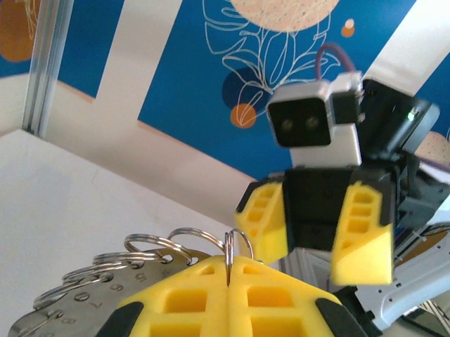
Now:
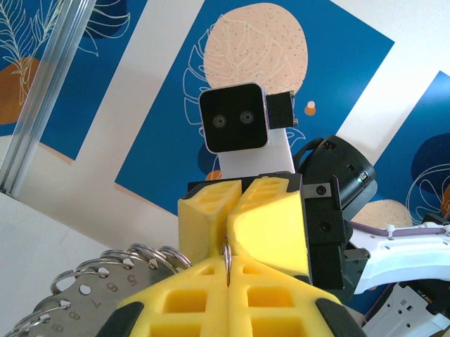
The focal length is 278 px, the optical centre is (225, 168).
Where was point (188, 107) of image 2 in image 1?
[209, 33]
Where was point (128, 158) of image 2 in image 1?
[149, 94]
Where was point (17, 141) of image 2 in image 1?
[35, 80]
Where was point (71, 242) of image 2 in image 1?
[102, 180]
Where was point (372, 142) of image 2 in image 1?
[416, 69]
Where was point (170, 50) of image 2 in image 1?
out of view
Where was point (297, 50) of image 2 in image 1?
out of view
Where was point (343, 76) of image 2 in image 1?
out of view
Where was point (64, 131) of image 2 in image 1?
[80, 67]
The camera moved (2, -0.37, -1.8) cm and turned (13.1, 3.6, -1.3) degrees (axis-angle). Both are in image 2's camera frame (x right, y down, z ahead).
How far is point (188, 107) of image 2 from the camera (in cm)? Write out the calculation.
In image 1: (209, 33)
Lens distortion: small
Corrected for the turn = (209, 33) rotated by (-13.1, -3.6, 1.3) degrees = (195, 104)
Disparity in x = 195 − 188 = 7 px, too small to triangulate
Depth ≈ 65.8 cm
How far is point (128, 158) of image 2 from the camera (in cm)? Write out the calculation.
In image 1: (149, 94)
Lens distortion: small
Corrected for the turn = (149, 94) rotated by (-13.1, -3.6, 1.3) degrees = (134, 157)
Disparity in x = 134 − 128 = 6 px, too small to triangulate
Depth ≈ 68.8 cm
